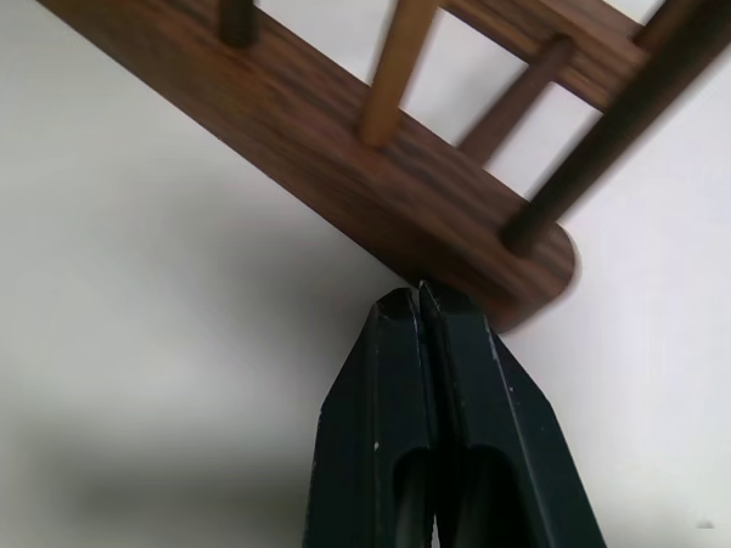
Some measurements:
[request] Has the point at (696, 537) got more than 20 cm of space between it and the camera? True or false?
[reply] false
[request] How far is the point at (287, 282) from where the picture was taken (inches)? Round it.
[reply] 4
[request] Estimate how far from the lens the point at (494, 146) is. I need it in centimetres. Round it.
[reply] 12
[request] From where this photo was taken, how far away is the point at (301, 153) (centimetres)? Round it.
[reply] 10
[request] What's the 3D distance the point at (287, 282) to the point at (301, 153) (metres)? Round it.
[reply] 0.03
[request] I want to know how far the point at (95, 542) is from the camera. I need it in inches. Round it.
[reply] 3
